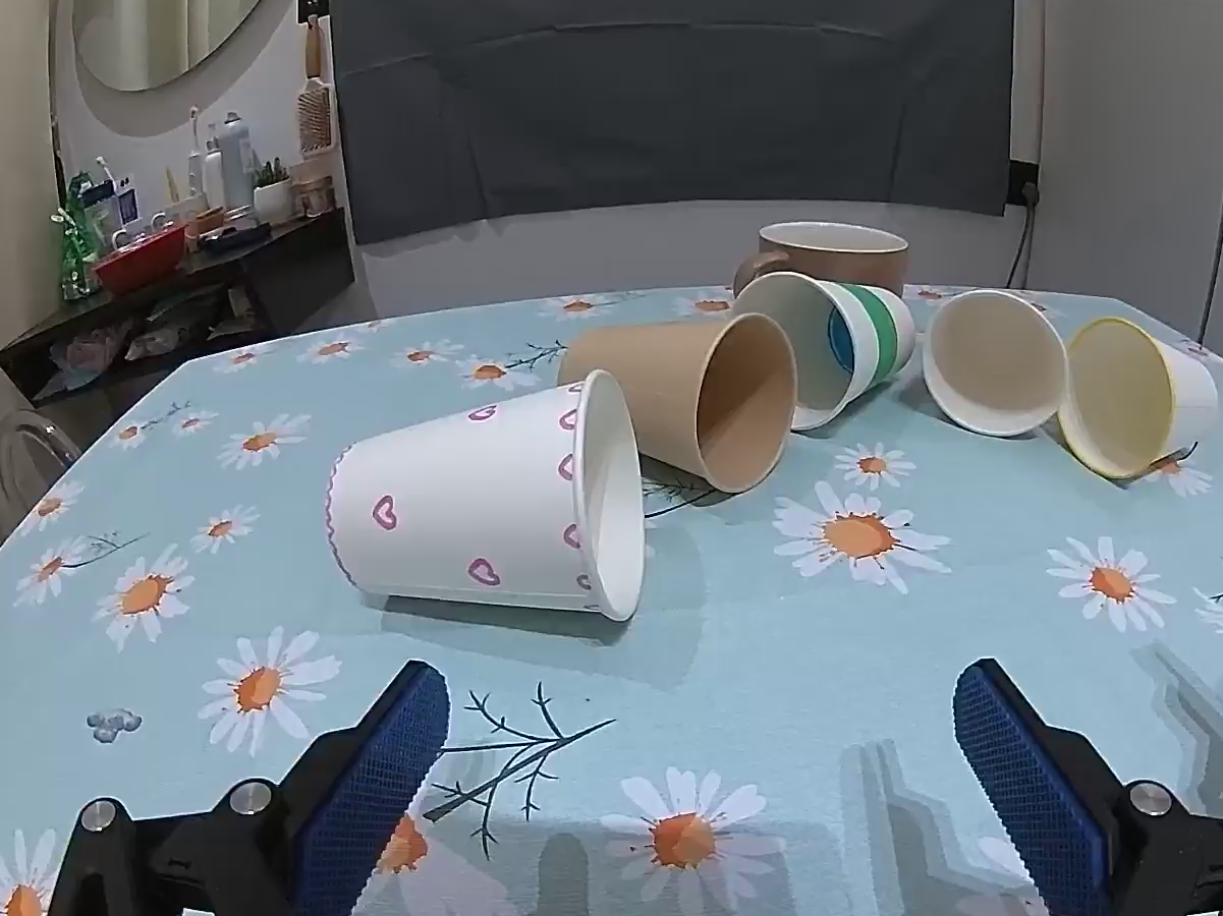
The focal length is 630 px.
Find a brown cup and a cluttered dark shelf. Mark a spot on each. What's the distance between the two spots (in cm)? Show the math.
Brown cup: at (689, 395), depth ≈ 21.4 cm
Cluttered dark shelf: at (182, 275), depth ≈ 61.2 cm
Difference across the image ≈ 76.0 cm
Depth difference = 61.2 - 21.4 = 39.8 cm
Distance = sqrt(difference across the image^2 + depth difference^2) = sqrt(76.0^2 + 39.8^2) = 85.8 cm
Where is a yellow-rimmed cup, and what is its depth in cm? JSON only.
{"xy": [1136, 405], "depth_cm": 24.4}
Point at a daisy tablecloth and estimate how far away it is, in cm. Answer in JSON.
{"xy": [722, 640], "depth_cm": 18.6}
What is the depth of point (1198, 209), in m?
0.608
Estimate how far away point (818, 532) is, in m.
0.230
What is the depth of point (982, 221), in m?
1.007
